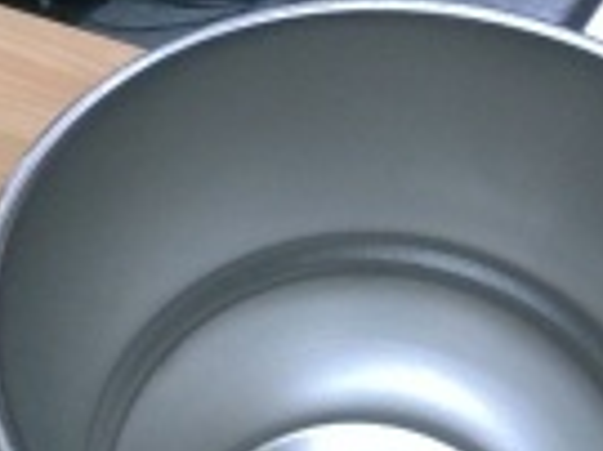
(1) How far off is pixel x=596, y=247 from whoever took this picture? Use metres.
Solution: 0.110 m
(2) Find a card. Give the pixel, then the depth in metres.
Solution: I can't see the card here.
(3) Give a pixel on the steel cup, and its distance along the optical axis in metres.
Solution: x=417, y=377, 0.135 m
